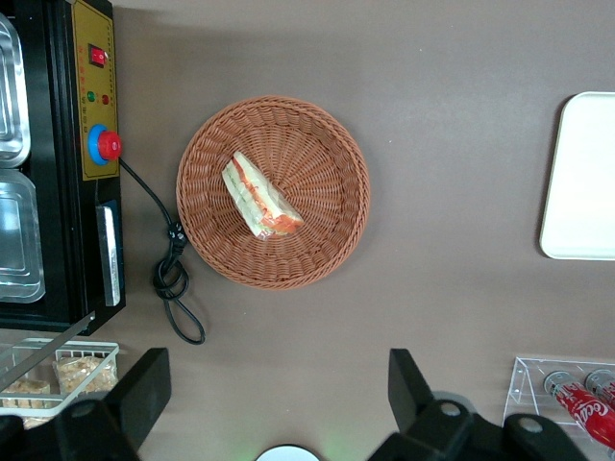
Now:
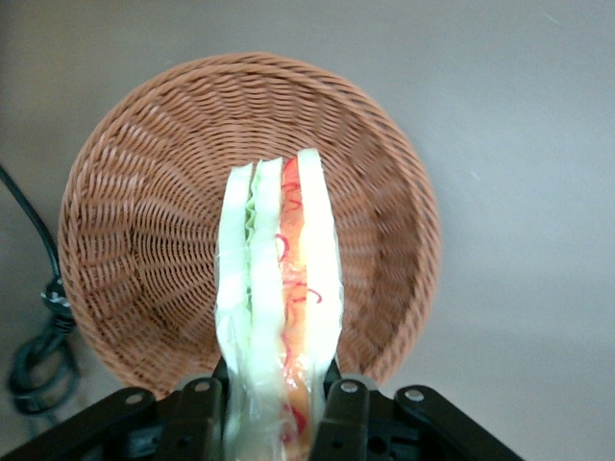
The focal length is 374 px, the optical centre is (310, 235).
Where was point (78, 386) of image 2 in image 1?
[188, 284]
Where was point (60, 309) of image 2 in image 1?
[176, 241]
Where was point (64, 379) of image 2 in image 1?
[181, 281]
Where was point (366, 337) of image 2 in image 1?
[340, 234]
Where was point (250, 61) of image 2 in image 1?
[263, 100]
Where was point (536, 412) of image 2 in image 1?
[438, 265]
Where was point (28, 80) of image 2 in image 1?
[138, 118]
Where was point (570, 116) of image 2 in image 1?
[436, 102]
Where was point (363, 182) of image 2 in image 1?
[329, 152]
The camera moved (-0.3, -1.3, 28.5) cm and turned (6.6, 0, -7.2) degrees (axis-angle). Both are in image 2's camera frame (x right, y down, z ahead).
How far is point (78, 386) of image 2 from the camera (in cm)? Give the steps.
Match in image 1: (188, 284)
Lens distortion: small
Without the rotation = (188, 284) rotated by (-6.6, 0, 7.2) degrees = (178, 312)
Shift in x = 178 - 78 = 100 px
Pixels from centre = 178 - 310 = -132 px
Depth = (focal length × move right - pixels from centre × move ahead) / shift = (374 × (-0.3) - (-132) × 28.5) / 100 = (-112.2 - (-3762)) / 100 = 3649.8 / 100 = 36.5 cm
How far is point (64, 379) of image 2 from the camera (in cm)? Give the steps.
Match in image 1: (181, 281)
Lens distortion: small
Without the rotation = (181, 281) rotated by (-6.6, 0, 7.2) degrees = (171, 308)
Shift in x = 171 - 64 = 107 px
Pixels from centre = 171 - 310 = -139 px
Depth = (focal length × move right - pixels from centre × move ahead) / shift = (374 × (-0.3) - (-139) × 28.5) / 107 = (-112.2 - (-3961.5)) / 107 = 3849.3 / 107 = 36.0 cm
